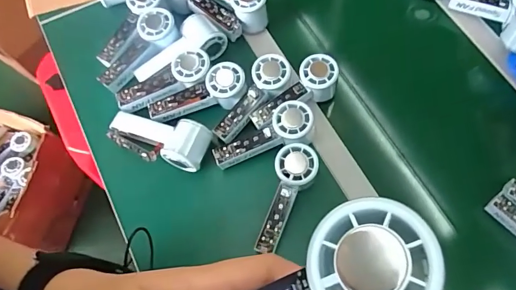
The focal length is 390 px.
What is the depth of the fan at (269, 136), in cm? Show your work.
Opposite edges: (212, 152), (313, 118)
Actual size ≈ 15.5 cm
Apparent size = √((313 - 212)² + (152 - 118)²) = 107 px
Distance = focal length × actual size / apparent size = 390 × 15.5 / 107 = 56.5 cm
